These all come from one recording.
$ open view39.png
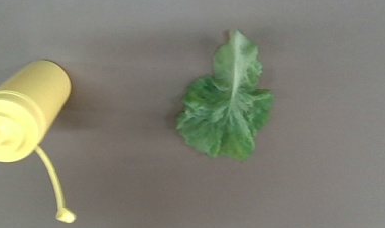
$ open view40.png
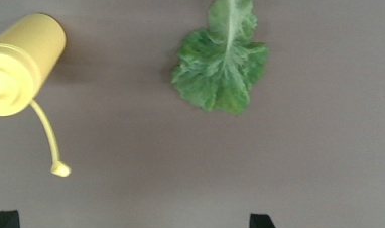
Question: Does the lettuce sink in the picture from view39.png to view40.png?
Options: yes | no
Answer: no

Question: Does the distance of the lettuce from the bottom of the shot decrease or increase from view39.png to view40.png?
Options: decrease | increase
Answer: increase

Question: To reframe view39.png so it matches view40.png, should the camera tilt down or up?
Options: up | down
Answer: down

